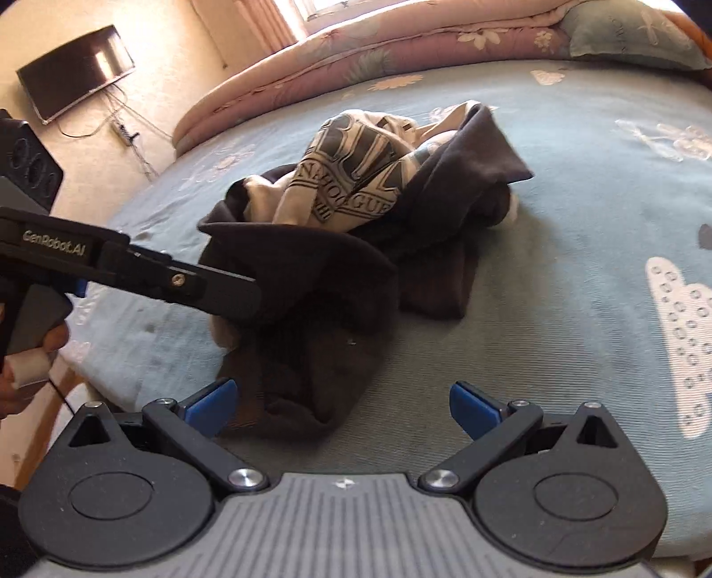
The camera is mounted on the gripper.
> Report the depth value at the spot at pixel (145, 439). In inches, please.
2.9 in
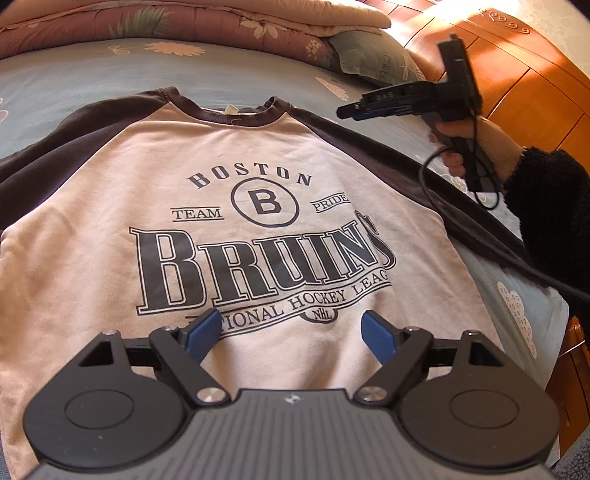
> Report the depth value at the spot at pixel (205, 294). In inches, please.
6.4 in
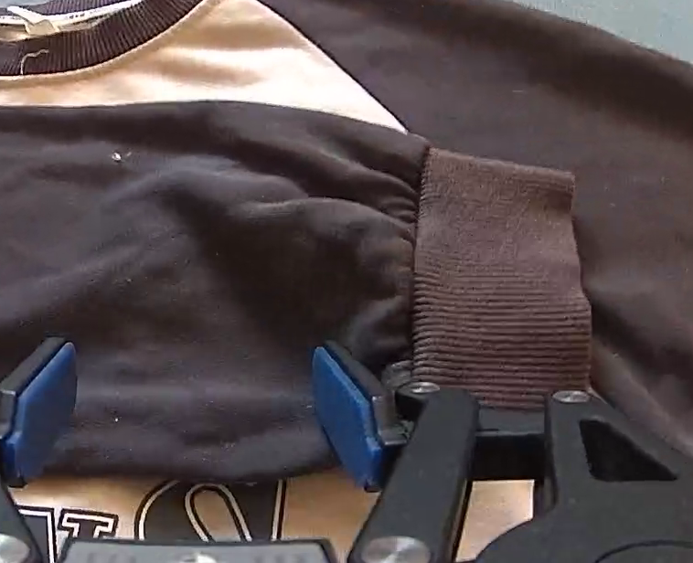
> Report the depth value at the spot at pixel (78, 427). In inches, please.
6.3 in
